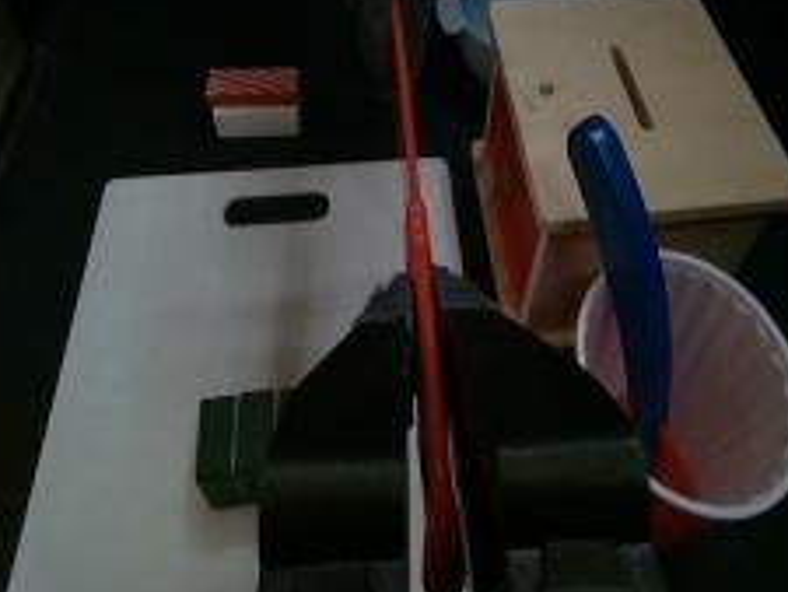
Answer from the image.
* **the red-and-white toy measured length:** 2.9 inches
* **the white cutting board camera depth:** 14.8 inches
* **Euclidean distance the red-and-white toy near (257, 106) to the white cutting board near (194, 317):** 5.6 inches
